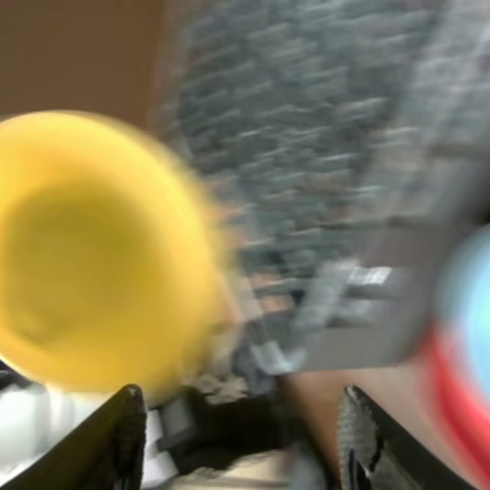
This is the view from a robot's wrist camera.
Input: In its own camera frame, must the tool tip rise or drop to point straight at the small yellow cup at (76, 253)?
Output: Up
Input: State whether the small yellow cup at (76, 253) appears left or right of the gripper.
Output: Left
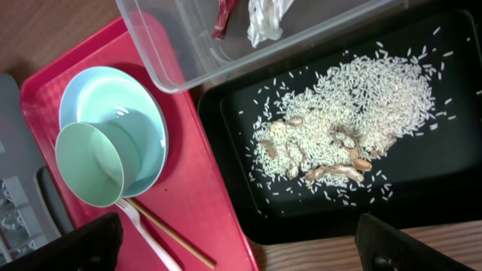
Input: State whether the red tray at (186, 198) appears left or right of the gripper.
Output: Left
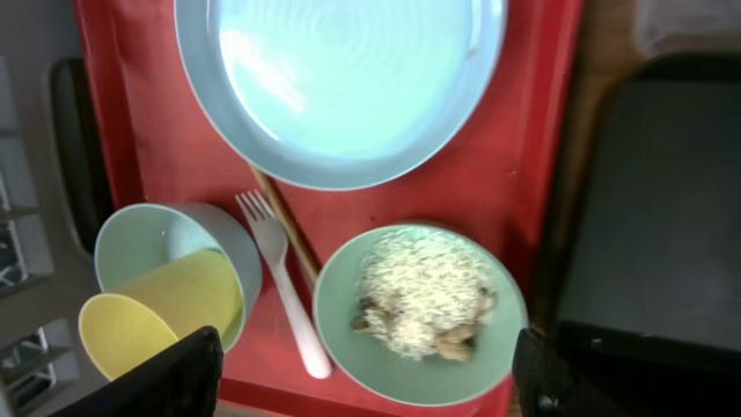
Input: State whether the red tray at (477, 190) appears left or right of the gripper.
Output: Right
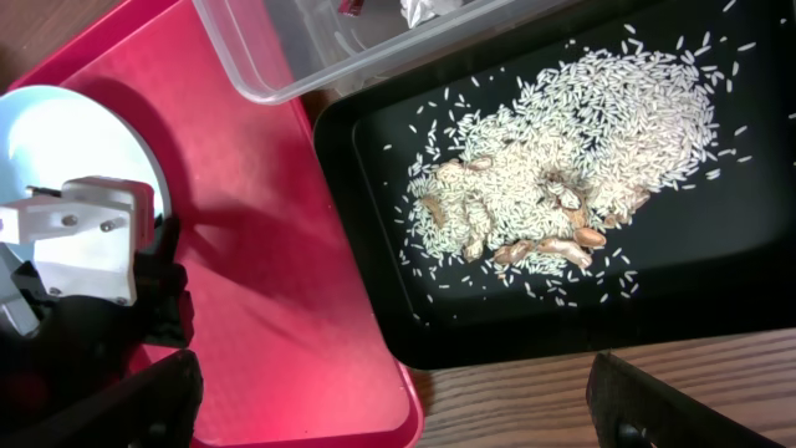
Input: State whether the red plastic tray at (307, 385) appears left or right of the gripper.
Output: Left
